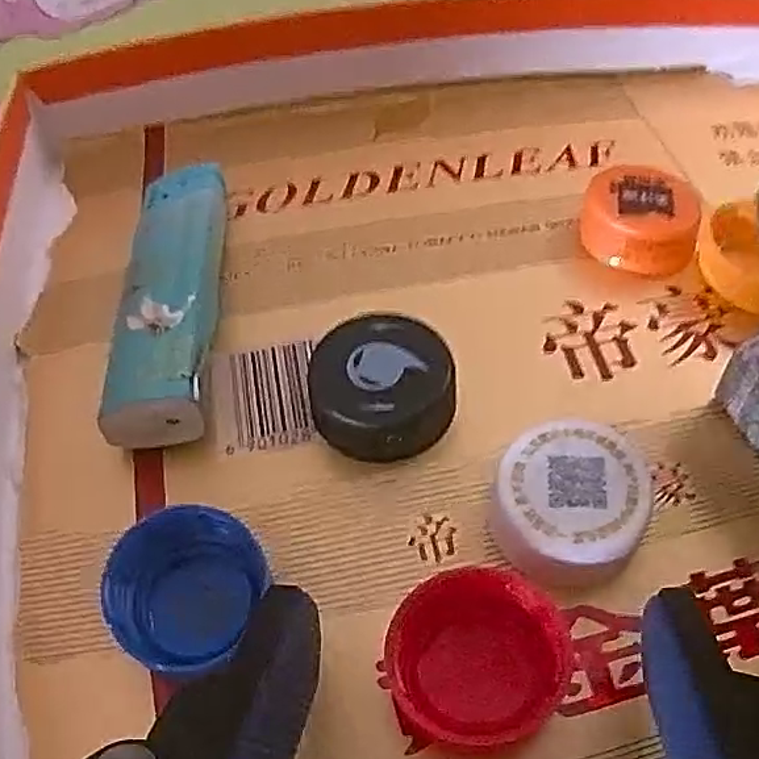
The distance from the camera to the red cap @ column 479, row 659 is 133 mm.
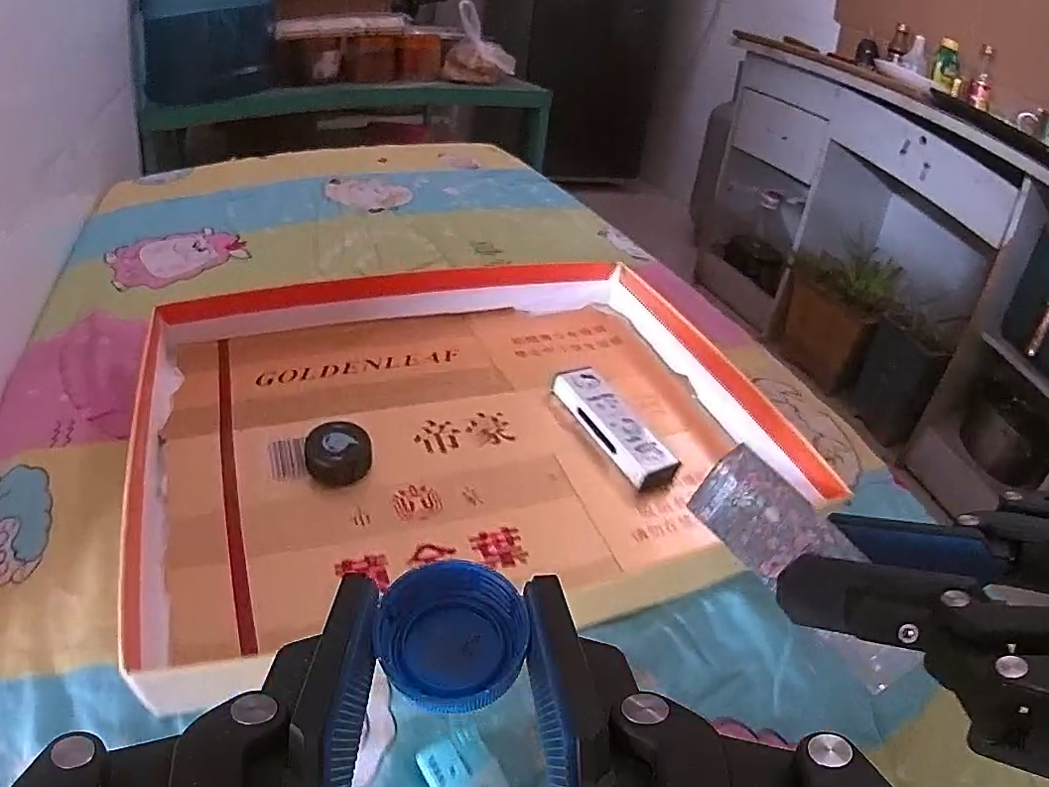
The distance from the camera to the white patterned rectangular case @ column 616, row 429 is 289 mm.
